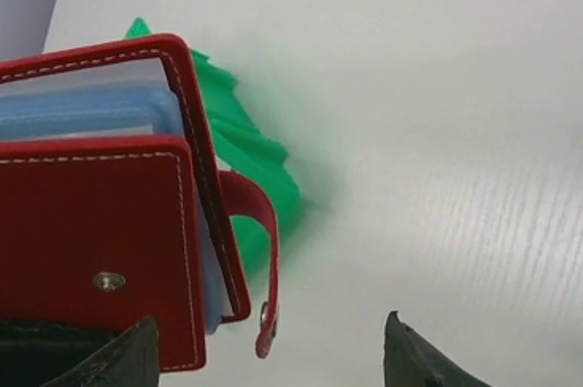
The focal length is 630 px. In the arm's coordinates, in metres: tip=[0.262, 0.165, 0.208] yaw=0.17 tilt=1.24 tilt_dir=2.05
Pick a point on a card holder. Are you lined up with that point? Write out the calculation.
Card holder: at (37, 219)
Where the gripper would land if lowered straight down: (560, 370)
Offset right in the image: about -0.037 m
Offset up in the image: about 0.028 m
Image right, in the arm's axes = (cos(yaw), sin(yaw)) = (cos(0.17), sin(0.17)) = (0.986, 0.169)
Image up, in the arm's axes = (-sin(yaw), cos(yaw)) = (-0.169, 0.986)
Move = offset right * image right + offset up * image up = -0.037 * (0.986, 0.169) + 0.028 * (-0.169, 0.986) = (-0.041, 0.021) m
Target = tip + move = (0.262, 0.165) + (-0.041, 0.021) = (0.221, 0.186) m
Length of the move = sqrt((-0.041)^2 + 0.021^2) = 0.046 m
Lined up (within 0.02 m)? 0.046 >= 0.02, so no
